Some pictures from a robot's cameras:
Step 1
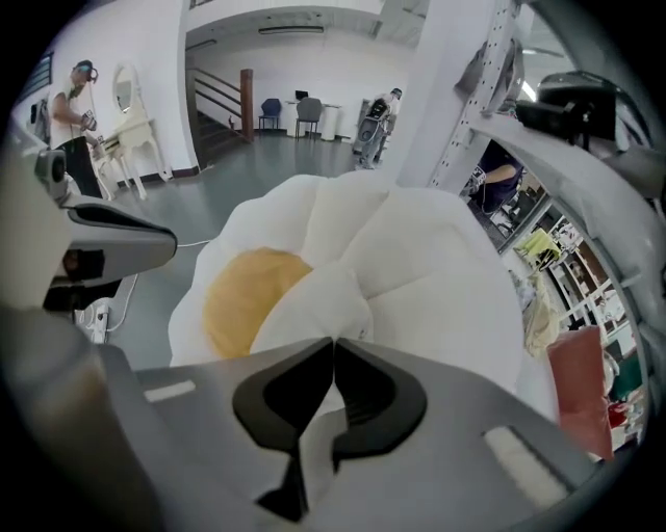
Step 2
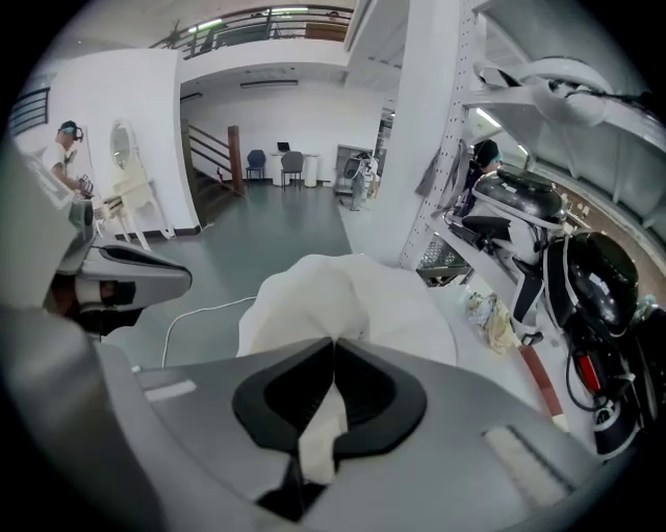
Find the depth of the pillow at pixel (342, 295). About 66.6 cm.
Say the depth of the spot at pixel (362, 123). About 273.6 cm.
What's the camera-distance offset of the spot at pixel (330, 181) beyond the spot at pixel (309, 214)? About 135.0 cm.
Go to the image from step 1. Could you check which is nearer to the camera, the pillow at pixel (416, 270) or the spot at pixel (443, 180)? The pillow at pixel (416, 270).
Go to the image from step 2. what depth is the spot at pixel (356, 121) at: About 268.2 cm.
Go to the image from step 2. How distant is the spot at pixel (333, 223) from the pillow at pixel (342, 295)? About 150.8 cm.
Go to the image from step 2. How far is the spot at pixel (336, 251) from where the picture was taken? About 156.7 cm.
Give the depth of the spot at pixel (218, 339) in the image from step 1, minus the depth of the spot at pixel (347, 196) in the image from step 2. -306.8 cm.
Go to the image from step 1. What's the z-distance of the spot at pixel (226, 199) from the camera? About 102.8 cm.
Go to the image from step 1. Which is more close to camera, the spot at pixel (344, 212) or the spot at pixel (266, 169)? The spot at pixel (344, 212).
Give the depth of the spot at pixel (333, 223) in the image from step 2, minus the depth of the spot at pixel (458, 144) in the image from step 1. 174.3 cm.
